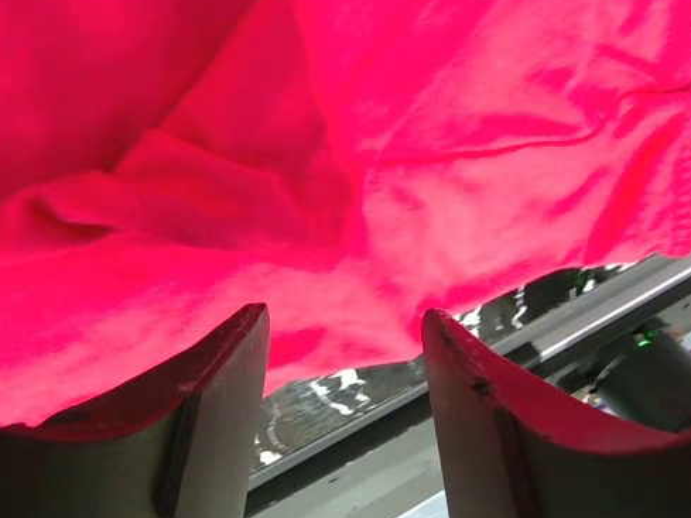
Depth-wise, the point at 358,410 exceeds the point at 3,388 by 4.6 in.
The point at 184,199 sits 4.9 in from the camera.
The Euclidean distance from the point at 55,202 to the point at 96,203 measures 0.3 in.
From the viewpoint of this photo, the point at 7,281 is 5.0 in away.
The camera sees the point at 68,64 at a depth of 4.2 in.
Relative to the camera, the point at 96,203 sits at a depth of 4.6 in.
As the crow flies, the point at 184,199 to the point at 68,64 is 1.4 in.
